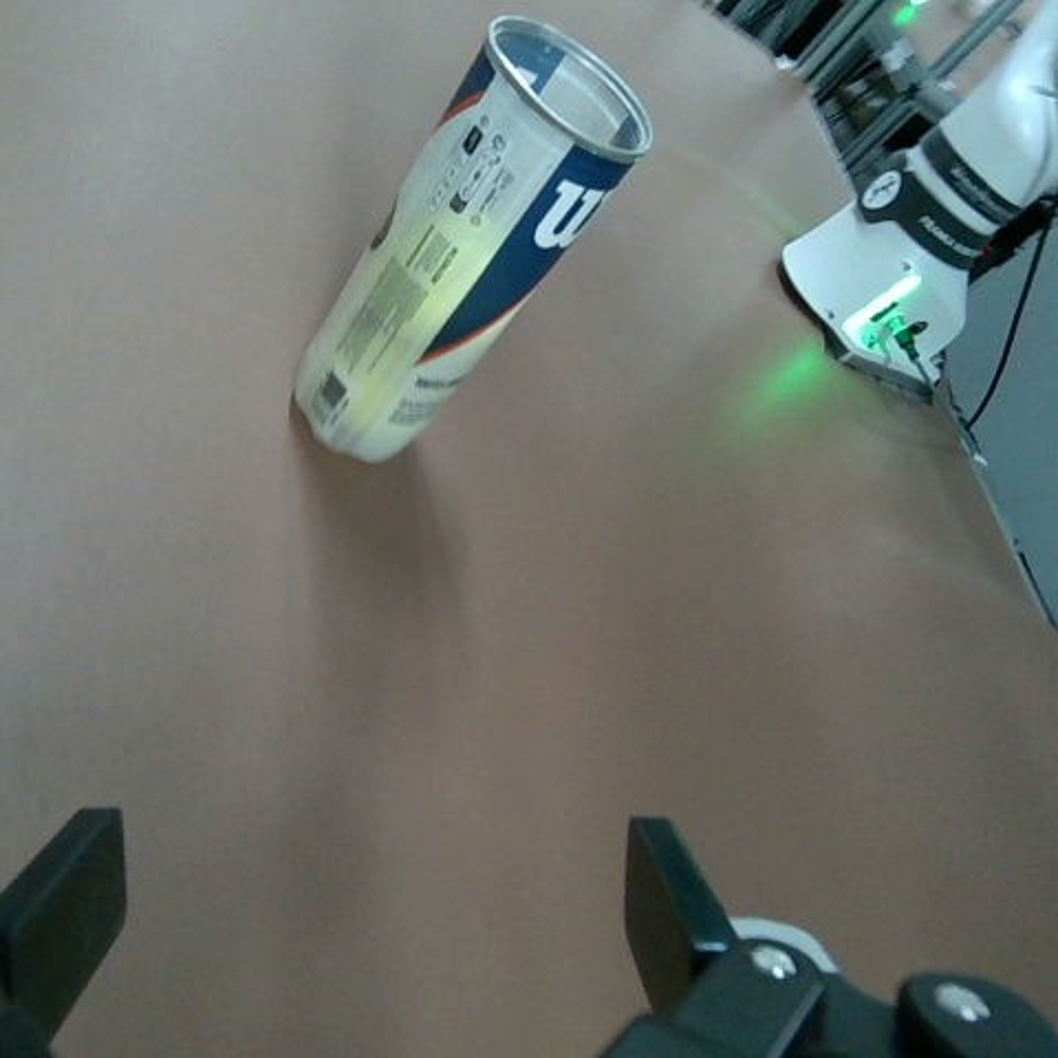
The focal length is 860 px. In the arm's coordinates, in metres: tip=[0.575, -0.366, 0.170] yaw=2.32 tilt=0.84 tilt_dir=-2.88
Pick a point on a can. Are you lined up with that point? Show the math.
Can: at (543, 131)
Going straight down, the gripper lands at: (163, 993)
Offset right in the image: about 0.044 m
Offset up in the image: about 0.251 m
Image right, in the arm's axes = (cos(yaw), sin(yaw)) = (cos(2.32), sin(2.32)) = (-0.681, 0.732)
Image up, in the arm's axes = (-sin(yaw), cos(yaw)) = (-0.732, -0.681)
Move = offset right * image right + offset up * image up = 0.044 * (-0.681, 0.732) + 0.251 * (-0.732, -0.681) = (-0.214, -0.139) m
New position = tip + move = (0.575, -0.366) + (-0.214, -0.139) = (0.361, -0.505) m
Length of the move = sqrt((-0.214)^2 + (-0.139)^2) = 0.255 m
Lined up (within 0.02 m)? 0.255 >= 0.02, so no
